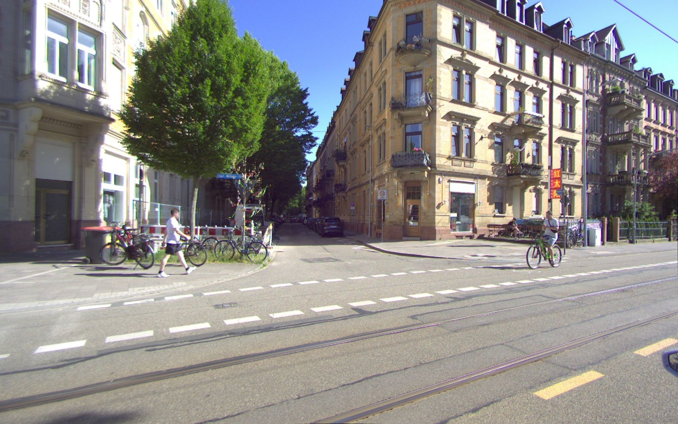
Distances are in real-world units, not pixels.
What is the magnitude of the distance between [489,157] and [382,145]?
7.75 meters

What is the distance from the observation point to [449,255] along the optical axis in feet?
43.6

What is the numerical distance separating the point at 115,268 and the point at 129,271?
52 centimetres

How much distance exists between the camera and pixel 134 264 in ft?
30.6

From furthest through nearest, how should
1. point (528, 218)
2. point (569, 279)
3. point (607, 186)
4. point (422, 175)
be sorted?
point (607, 186) > point (528, 218) > point (422, 175) > point (569, 279)

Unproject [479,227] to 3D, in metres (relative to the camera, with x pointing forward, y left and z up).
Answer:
(24.34, -9.68, -0.88)

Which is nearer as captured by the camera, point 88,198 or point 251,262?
point 251,262

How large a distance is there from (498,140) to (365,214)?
39.6ft

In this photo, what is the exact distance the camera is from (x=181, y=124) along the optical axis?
10.7m

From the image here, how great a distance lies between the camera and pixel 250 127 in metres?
13.6

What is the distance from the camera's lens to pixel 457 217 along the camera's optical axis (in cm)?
2636

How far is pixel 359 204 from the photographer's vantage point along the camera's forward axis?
110ft

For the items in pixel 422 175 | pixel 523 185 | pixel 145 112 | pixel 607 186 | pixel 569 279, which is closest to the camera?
pixel 569 279

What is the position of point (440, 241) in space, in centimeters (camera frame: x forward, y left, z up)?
(1798, -514, -135)

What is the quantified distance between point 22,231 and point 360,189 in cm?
2500

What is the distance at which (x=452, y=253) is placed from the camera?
14.0 meters

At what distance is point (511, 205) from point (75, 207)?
1107 inches

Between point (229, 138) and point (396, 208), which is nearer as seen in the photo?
point (229, 138)

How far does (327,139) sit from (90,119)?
49.9 metres

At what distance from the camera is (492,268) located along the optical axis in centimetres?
951

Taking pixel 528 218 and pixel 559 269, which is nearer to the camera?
pixel 559 269

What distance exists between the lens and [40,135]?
512 inches

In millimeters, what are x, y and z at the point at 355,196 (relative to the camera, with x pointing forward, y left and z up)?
(34978, -1379, 1731)
